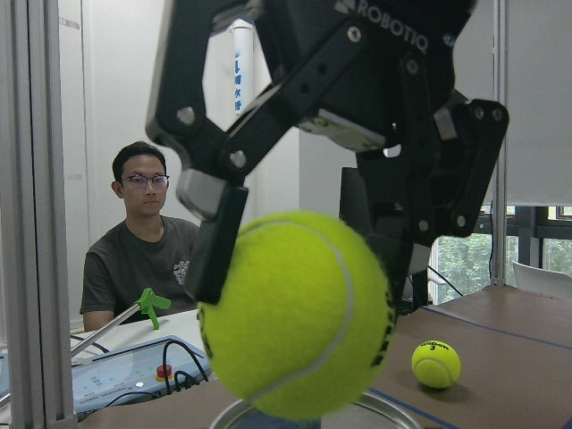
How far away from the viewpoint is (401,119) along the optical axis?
15.7cm

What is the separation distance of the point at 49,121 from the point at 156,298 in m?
0.825

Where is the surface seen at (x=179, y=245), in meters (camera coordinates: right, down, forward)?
(-0.405, 0.110, 1.573)

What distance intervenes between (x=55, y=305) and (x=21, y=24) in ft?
1.028

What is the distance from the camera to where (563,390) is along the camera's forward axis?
60.1 cm

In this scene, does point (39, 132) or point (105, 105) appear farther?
point (105, 105)

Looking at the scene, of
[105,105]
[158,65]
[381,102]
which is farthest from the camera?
[105,105]

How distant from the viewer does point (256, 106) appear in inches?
5.41

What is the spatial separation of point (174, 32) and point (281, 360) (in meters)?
0.106

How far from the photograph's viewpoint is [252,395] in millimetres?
141

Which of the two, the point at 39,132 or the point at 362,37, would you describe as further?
the point at 39,132

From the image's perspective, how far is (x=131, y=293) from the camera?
56.05 inches

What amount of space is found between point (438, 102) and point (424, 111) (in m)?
0.015

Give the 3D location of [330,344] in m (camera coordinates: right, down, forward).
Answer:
(0.015, 0.043, 0.138)

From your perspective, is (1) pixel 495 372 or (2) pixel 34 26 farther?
(1) pixel 495 372

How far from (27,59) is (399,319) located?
834 mm

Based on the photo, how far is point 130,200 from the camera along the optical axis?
141.7cm

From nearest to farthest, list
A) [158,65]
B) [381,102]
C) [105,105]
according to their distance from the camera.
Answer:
[158,65] < [381,102] < [105,105]

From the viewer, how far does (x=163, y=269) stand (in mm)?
1509

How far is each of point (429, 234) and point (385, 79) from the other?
0.065 metres

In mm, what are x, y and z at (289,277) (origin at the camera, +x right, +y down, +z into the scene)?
(1, 20, 139)

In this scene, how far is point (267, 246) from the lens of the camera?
0.473 ft

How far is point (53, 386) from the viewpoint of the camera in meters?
0.479
